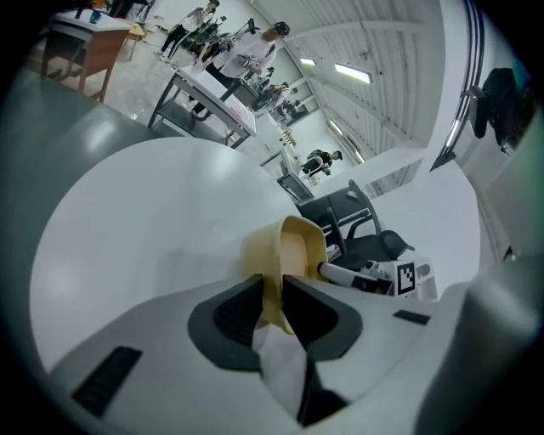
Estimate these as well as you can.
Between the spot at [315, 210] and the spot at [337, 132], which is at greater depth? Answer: The spot at [337, 132]
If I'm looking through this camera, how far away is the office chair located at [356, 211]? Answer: Approx. 3.4 feet
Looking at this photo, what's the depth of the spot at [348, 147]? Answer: Approx. 13.6 feet
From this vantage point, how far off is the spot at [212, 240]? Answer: Approx. 0.4 feet
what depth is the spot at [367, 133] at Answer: Approx. 9.6 feet
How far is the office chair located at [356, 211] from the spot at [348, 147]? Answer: Approx. 14.9 feet
